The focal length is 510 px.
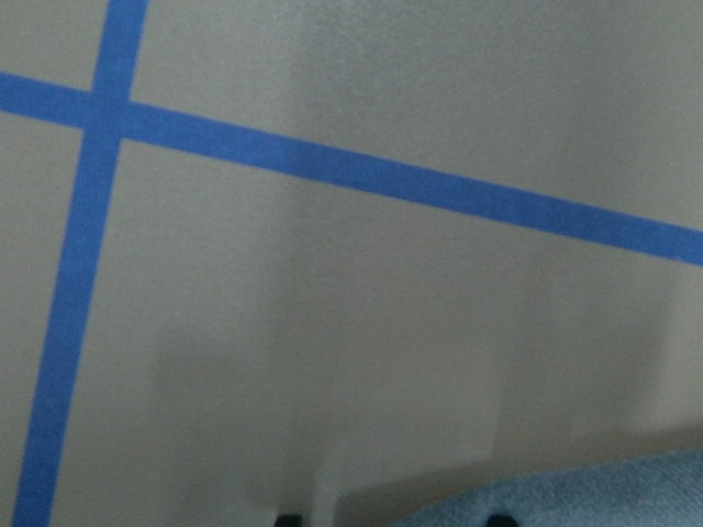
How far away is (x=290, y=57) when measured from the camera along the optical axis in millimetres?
139

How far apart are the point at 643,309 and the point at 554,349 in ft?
0.10

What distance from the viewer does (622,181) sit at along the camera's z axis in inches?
5.85

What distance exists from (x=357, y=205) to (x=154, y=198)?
56mm

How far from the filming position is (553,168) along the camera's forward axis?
14.7 centimetres

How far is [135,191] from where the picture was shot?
13.8 centimetres

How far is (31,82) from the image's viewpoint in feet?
0.44

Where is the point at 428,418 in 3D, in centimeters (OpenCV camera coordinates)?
(2.2, 4.6, 14.9)

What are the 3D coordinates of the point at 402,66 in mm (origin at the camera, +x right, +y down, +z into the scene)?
(14, -54, 141)

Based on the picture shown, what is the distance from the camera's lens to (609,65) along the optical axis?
0.15 meters

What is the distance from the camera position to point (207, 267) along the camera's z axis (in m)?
0.14

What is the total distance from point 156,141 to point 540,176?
0.11 m

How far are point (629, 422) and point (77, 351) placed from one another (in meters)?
0.16

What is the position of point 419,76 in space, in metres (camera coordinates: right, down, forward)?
(0.019, -0.052, 0.142)

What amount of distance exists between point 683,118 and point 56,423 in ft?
0.66

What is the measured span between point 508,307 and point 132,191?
0.364ft

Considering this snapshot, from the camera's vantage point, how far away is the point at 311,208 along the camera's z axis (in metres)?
0.14

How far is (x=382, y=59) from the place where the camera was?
14.1 centimetres
